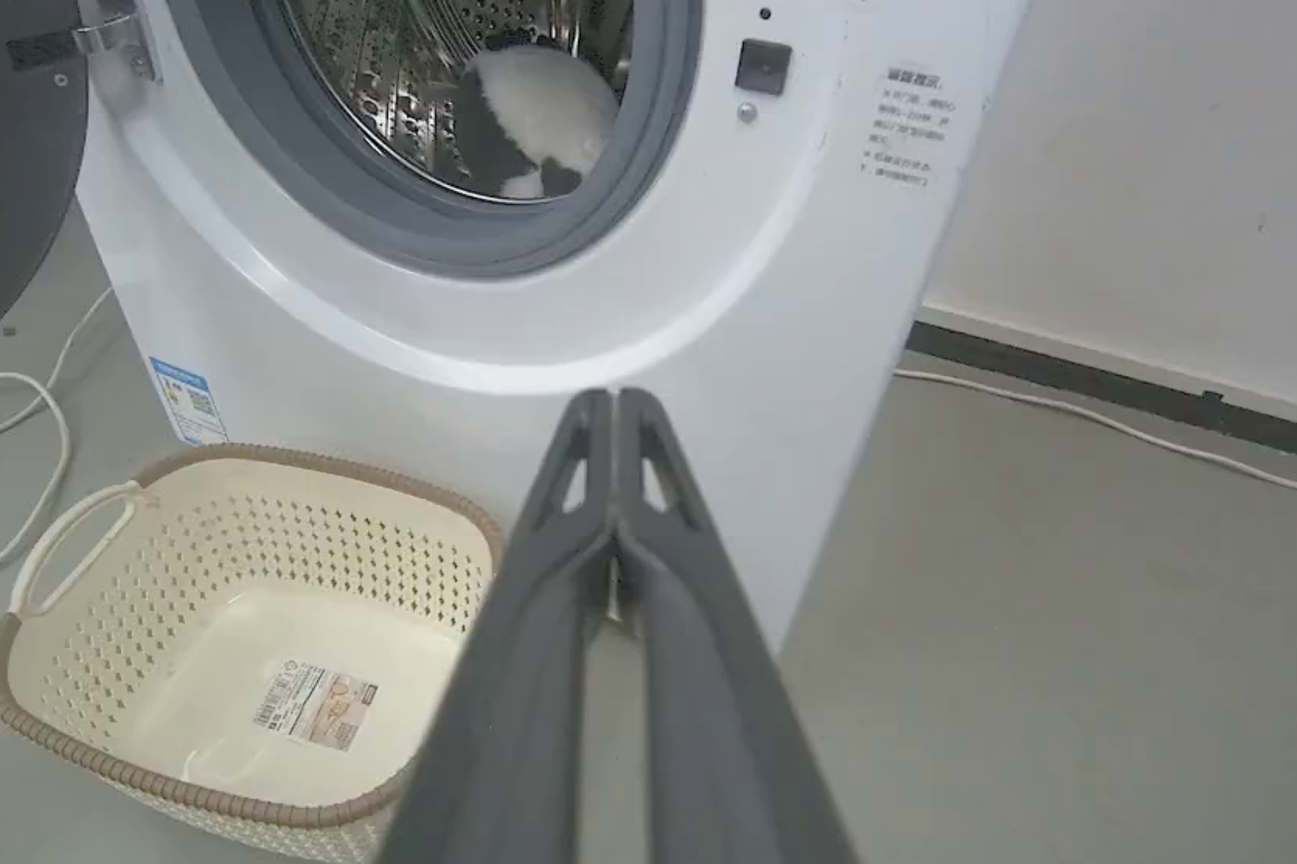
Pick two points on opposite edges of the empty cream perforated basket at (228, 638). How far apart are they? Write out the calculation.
Real size ≈ 25.6 cm
Opposite edges: (156, 810), (306, 453)
Size in pixels = sqrt((306 - 156)^2 + (810 - 453)^2) = 387 px
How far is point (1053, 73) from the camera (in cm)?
73.2
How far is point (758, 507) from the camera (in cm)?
47.6
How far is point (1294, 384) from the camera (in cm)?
79.1
